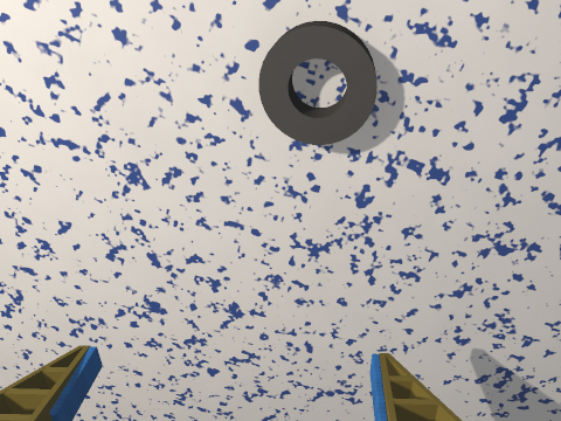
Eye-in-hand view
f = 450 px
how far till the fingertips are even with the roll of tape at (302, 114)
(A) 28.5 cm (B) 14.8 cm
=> (B) 14.8 cm
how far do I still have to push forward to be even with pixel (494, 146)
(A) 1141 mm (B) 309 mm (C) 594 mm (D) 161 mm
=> (D) 161 mm
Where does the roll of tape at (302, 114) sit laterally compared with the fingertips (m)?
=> Right 0.013 m
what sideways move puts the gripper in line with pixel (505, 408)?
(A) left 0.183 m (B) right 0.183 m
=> (B) right 0.183 m
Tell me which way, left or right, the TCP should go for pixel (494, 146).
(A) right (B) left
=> (A) right
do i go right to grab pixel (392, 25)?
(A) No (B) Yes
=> (B) Yes
